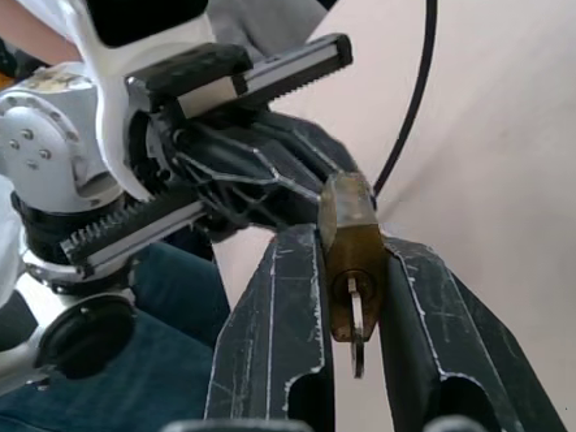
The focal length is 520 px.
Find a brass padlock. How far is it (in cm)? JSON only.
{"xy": [351, 271], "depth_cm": 8.9}
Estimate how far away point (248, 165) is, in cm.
13.7
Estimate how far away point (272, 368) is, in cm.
6.1
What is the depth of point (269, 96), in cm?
17.8
